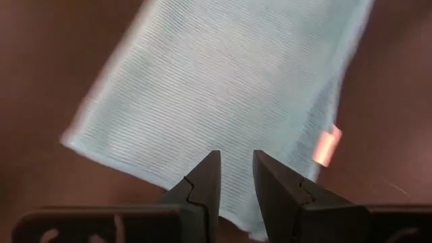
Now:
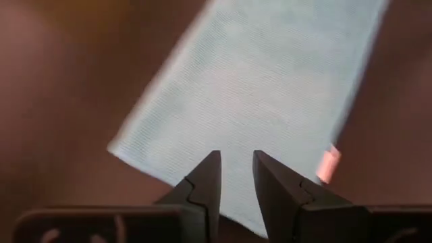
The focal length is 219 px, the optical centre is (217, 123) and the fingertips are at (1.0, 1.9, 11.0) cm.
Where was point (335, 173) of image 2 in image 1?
[335, 155]
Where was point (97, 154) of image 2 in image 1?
[49, 148]
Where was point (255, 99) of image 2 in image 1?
[242, 71]
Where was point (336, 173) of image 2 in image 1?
[336, 155]
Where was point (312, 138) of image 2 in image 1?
[308, 116]
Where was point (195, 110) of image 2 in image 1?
[170, 86]
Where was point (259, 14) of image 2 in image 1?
out of view
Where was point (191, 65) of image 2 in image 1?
[162, 29]
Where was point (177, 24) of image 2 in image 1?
out of view
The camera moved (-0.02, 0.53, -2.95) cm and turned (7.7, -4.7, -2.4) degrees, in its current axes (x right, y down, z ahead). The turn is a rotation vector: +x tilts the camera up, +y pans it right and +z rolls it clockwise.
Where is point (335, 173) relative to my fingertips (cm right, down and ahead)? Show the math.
In image 1: (335, 155)
Lens distortion: small
Corrected for the turn = (335, 155) rotated by (-7.7, 4.7, 2.4) degrees = (361, 194)
Parallax in x = 361 − 335 = 26 px
Pixels from centre = 361 − 217 = 144 px
Depth = (focal length × move right − pixels from centre × move ahead) / parallax = (219 × (-0.02) − 144 × (-2.95)) / 26 = (-4.38 − (-424.8)) / 26 = 420.42 / 26 = 16.2 cm
Right of the camera = (x − centre x) × depth / focal length = (335 − 217) × 16.2 / 219 = 8.7 cm
Down from the camera = (y − centre y) × depth / focal length = (173 − 123) × 16.2 / 219 = 3.7 cm
From the fingertips = (right, down, depth) − fingertips = (8.7, 3.7, 16.2) − (1.0, 1.9, 11.0) = (7.7, 1.8, 5.2) cm
Would closing now pinch that exact spot? no
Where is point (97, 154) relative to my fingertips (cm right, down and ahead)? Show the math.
In image 1: (49, 148)
Lens distortion: small
Corrected for the turn = (49, 148) rotated by (-7.7, 4.7, 2.4) degrees = (71, 170)
Parallax in x = 71 − 97 = -26 px
Pixels from centre = 71 − 217 = -146 px
Depth = (focal length × move right − pixels from centre × move ahead) / parallax = (219 × (-0.02) − (-146) × (-2.95)) / (-26) = (-4.38 − 430.7) / (-26) = -435.08 / (-26) = 16.7 cm
Right of the camera ≈ -9.3 cm
Down from the camera ≈ 2.4 cm
From the fingertips = (right, down, depth) − fingertips = (-9.3, 2.4, 16.7) − (1.0, 1.9, 11.0) = (-10.3, 0.5, 5.7) cm
Would closing now pinch that exact spot? no
